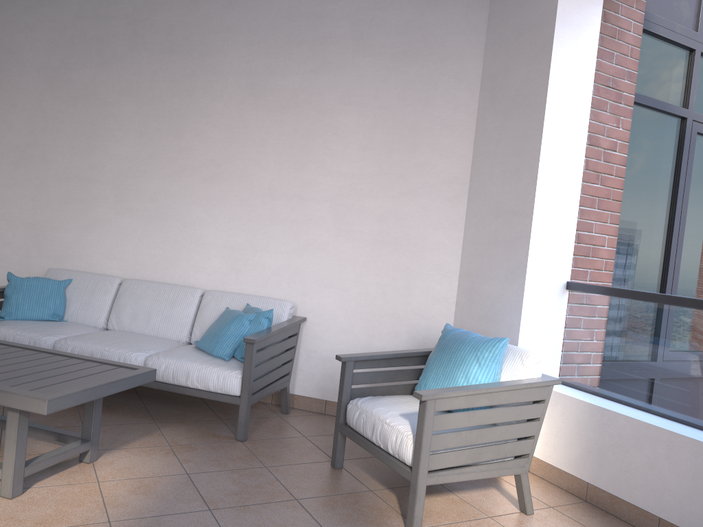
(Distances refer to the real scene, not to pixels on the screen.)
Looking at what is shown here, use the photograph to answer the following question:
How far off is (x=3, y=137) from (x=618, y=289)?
4.73 metres

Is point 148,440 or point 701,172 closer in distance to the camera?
point 148,440

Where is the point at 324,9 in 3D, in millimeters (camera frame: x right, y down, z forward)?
(-186, -1740, 4175)

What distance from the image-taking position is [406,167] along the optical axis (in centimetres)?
402

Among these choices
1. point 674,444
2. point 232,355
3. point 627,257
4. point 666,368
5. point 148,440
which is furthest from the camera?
point 627,257

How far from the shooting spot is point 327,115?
417 cm

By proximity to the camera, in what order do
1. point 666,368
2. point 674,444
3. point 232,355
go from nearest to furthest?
point 674,444, point 666,368, point 232,355

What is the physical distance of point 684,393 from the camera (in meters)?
2.92

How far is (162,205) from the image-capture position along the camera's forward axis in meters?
4.54

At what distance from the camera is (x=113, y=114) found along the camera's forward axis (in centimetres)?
466

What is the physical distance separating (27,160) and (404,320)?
331 cm

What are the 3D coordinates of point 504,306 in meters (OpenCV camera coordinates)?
(0.89, 0.25, 3.53)

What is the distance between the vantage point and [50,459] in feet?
8.78

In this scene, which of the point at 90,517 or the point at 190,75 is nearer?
the point at 90,517

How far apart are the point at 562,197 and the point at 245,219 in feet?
7.05

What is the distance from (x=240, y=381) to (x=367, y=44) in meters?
2.35

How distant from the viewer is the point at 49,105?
4.83m

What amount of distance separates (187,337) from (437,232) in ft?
6.01

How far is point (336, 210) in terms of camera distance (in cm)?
415

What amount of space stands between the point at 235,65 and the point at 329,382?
7.70 ft

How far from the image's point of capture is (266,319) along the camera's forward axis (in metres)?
3.74

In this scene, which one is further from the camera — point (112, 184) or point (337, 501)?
point (112, 184)

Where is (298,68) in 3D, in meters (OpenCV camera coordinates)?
(-0.37, -1.35, 4.23)
